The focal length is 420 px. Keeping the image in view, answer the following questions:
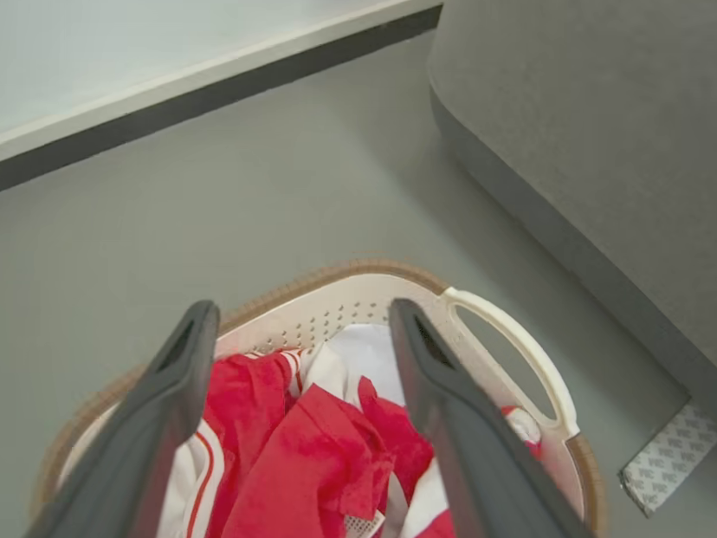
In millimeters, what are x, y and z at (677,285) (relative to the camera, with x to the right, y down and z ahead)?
(244, 13, 357)

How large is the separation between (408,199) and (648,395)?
32.4 centimetres

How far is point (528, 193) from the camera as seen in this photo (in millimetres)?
439

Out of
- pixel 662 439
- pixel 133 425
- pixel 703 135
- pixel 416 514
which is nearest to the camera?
pixel 133 425

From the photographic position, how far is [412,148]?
592 mm

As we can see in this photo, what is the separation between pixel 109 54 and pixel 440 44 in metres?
0.362

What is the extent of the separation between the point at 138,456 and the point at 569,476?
0.903 feet

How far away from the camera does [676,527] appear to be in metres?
0.399

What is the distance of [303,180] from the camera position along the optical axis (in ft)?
1.760

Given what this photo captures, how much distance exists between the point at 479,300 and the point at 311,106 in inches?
16.83

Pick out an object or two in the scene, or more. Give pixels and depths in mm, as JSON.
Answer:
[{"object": "basket", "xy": [519, 339], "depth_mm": 276}, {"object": "seat", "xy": [648, 122], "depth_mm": 323}, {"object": "small white label", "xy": [361, 534], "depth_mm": 219}]

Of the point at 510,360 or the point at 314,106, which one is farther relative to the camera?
the point at 314,106

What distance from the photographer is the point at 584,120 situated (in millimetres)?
359

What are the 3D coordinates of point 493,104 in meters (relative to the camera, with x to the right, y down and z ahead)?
(0.125, -0.155, 0.421)

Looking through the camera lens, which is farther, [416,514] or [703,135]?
[703,135]

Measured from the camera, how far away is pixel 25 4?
357 millimetres

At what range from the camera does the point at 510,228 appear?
0.539 metres

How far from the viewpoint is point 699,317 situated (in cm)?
35.5
